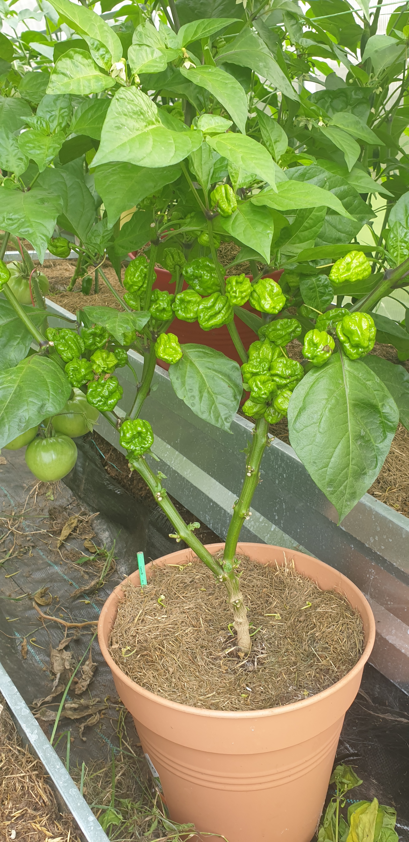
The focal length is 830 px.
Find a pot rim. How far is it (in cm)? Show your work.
Location: (241, 713)
Endpoints: (105, 660), (373, 645)
Span in pixels = √((373 - 105)² + (660 - 645)²) = 268 px
Real span ≈ 30.5 cm
Distance = focal length × real span / span in pixels = 830 × 30.5 / 268 = 94.5 cm
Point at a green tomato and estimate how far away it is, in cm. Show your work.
Location: (51, 457)
Endpoints: (28, 466), (76, 449)
Span in pixels = √((76 - 28)² + (466 - 449)²) = 51 px
Real span ≈ 6.1 cm
Distance = focal length × real span / span in pixels = 830 × 6.1 / 51 = 99.3 cm
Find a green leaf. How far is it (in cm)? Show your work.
Location: (342, 429)
Endpoints: (338, 353), (345, 514)
Span in pixels = √((345 - 338)² + (514 - 353)²) = 161 px
Real span ≈ 15.7 cm
Distance = focal length × real span / span in pixels = 830 × 15.7 / 161 = 80.9 cm
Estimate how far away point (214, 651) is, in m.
1.074
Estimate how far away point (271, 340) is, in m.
0.862
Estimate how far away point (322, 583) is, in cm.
114.6
